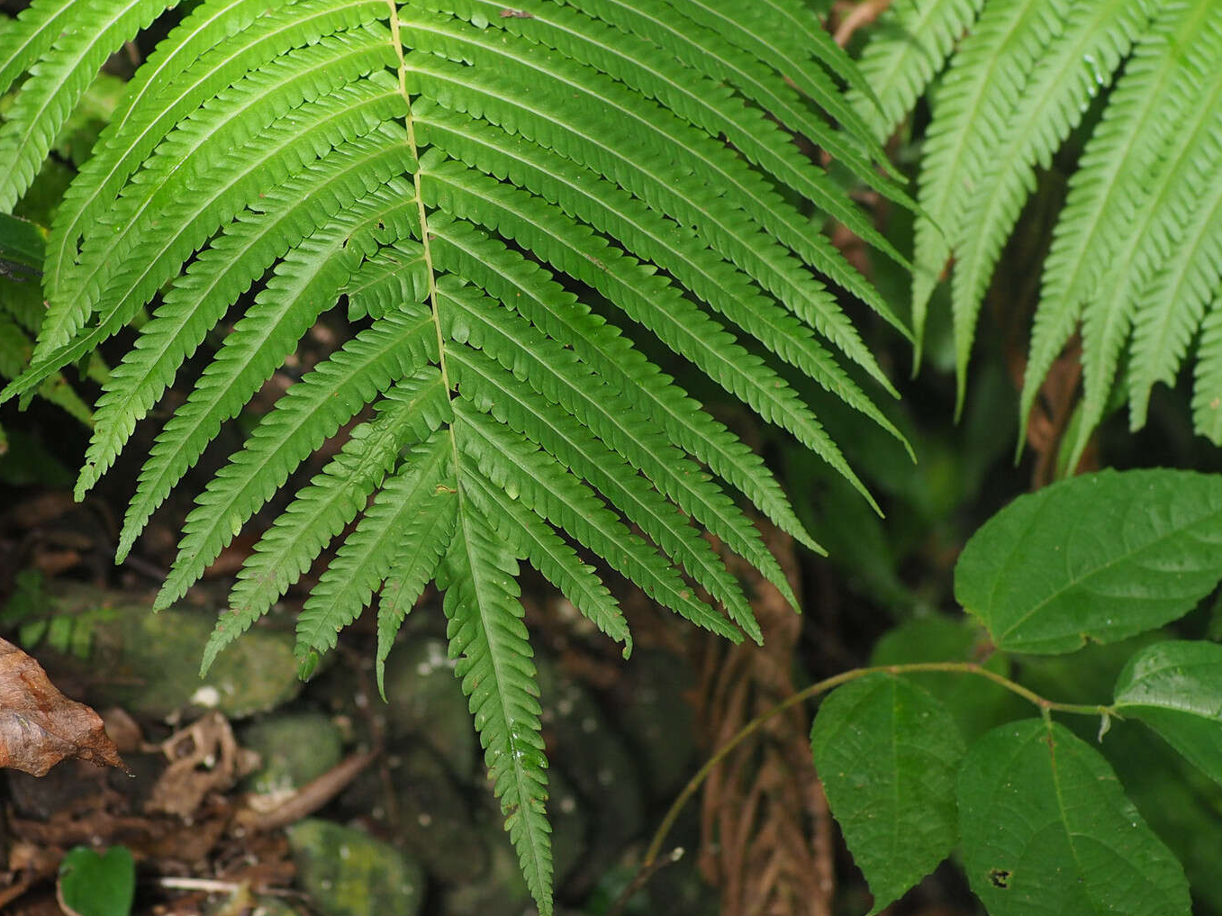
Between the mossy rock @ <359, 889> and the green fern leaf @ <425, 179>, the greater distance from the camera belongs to the mossy rock.
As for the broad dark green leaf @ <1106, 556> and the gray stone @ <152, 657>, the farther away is the gray stone.
